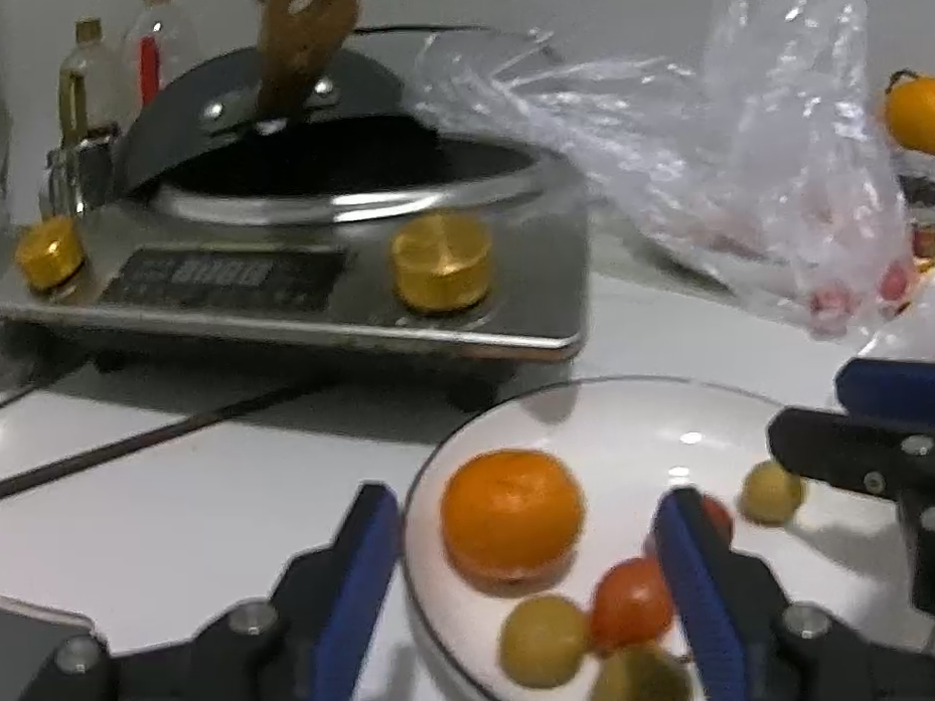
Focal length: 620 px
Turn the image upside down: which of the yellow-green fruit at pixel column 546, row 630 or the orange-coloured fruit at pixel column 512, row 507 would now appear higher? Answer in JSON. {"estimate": "the yellow-green fruit"}
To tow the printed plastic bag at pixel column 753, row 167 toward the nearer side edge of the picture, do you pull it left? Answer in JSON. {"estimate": "no"}
